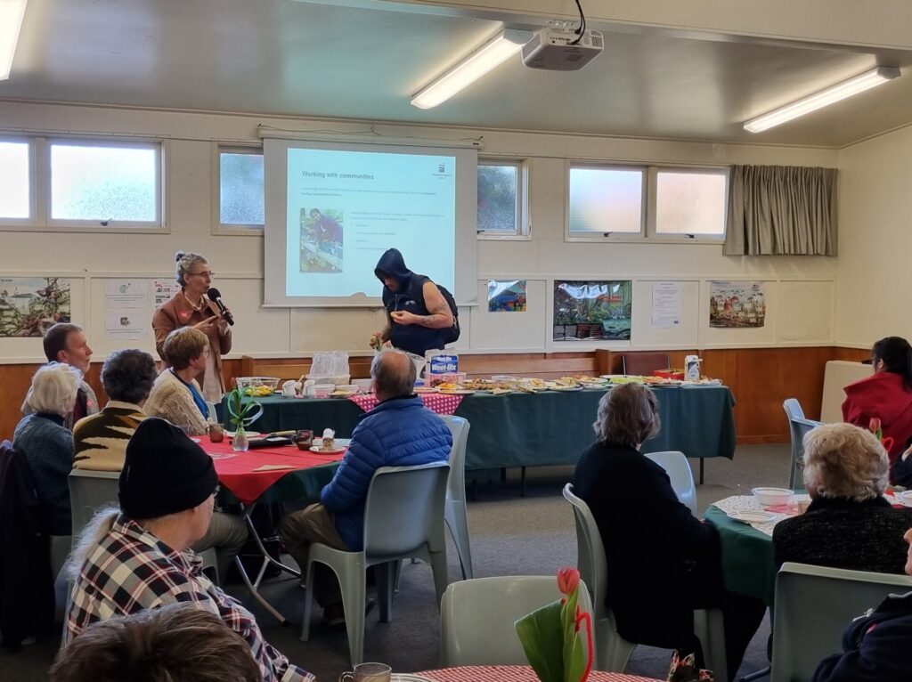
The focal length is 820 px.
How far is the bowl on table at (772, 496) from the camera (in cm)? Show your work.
Edges: (752, 494), (793, 494)
Actual size ≈ 15.8 cm
Size in the image = 793 - 752 = 41 px
Distance from the camera = focal length × actual size / size in the image = 820 × 15.8 / 41 = 316.0 cm
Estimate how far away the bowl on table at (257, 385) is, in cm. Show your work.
Edges: (235, 386), (278, 386)
Actual size ≈ 31.7 cm
Size in the image = 278 - 235 = 43 px
Distance from the camera = focal length × actual size / size in the image = 820 × 31.7 / 43 = 604.5 cm
